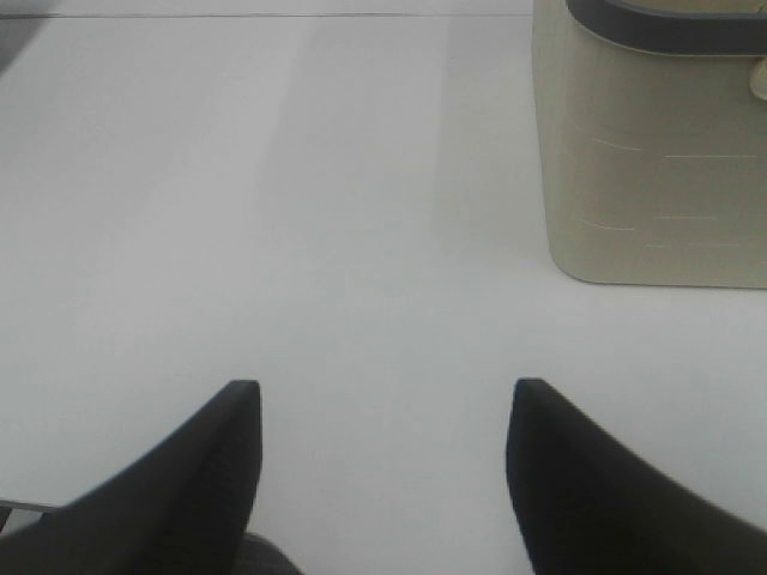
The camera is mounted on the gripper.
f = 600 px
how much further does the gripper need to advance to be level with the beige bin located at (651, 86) Approximately 20.1 cm.
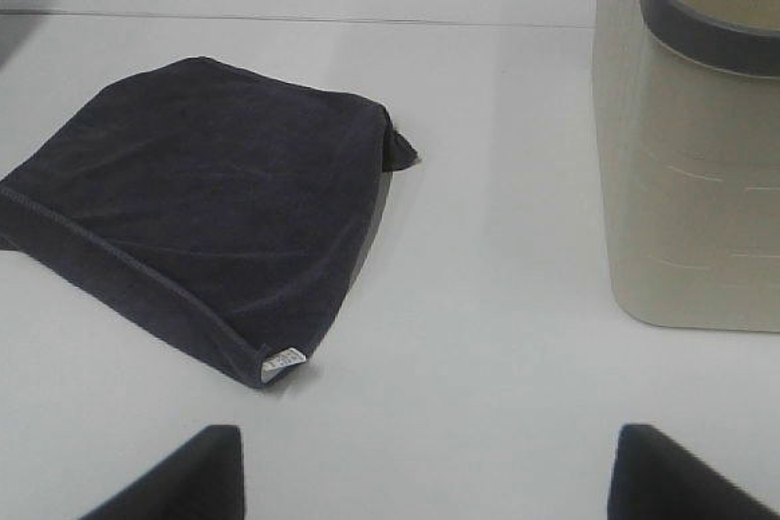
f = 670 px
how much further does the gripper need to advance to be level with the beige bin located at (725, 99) Approximately 20.2 cm.
